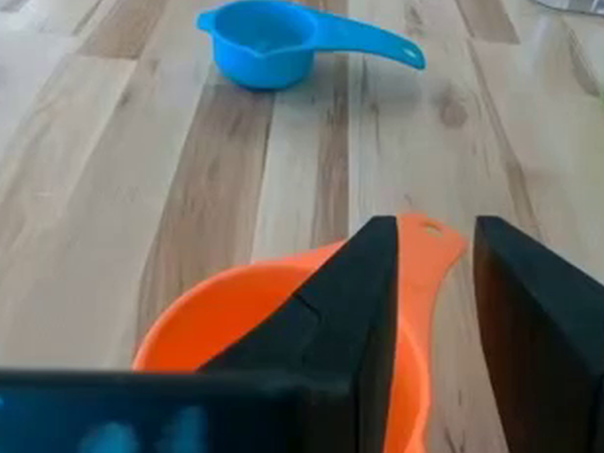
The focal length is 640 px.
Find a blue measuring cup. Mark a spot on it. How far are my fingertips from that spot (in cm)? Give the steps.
Where the fingertips would meet: pixel (443, 248), depth ≈ 11.0 cm
Blue measuring cup: pixel (269, 34), depth ≈ 40.5 cm
Ahead = object depth - fingertip depth = 40.5 - 11.0 = 29.5 cm
Right of the fingertips ≈ -8.3 cm
Down from the fingertips ≈ -8.4 cm
Distance = √(ahead² + right² + down²) = √(29.5² + (-8.3)² + (-8.4)²) = 31.8 cm
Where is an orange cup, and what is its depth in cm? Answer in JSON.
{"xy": [238, 297], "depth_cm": 22.1}
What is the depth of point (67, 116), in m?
0.344
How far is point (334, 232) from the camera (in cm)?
30.5
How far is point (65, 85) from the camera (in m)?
0.366
